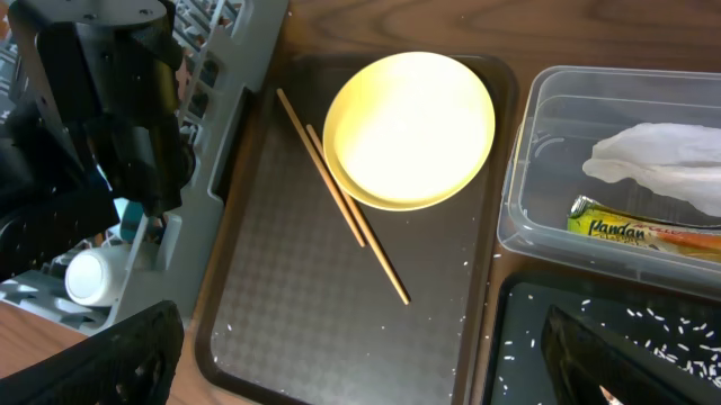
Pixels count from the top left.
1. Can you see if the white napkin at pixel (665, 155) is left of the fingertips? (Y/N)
N.
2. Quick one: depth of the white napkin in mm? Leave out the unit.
297
